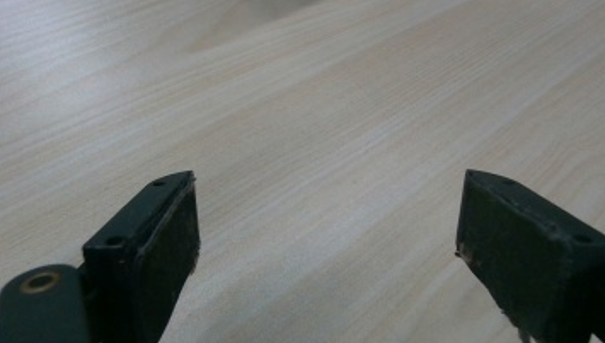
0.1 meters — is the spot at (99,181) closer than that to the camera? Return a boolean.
false
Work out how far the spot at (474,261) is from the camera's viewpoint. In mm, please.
That's 92 millimeters.
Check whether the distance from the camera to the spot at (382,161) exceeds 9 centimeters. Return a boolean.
true
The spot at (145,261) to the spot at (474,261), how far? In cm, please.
It's about 7.5 centimeters.
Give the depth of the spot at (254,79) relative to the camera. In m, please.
Around 0.189 meters.
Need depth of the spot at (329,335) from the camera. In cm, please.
I'd estimate 12.2 centimeters.
